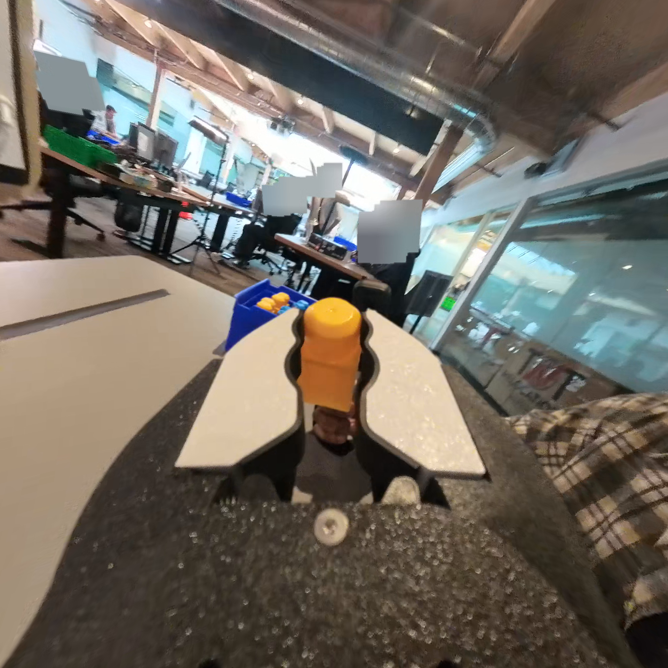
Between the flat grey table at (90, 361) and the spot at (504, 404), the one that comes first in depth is the flat grey table at (90, 361).
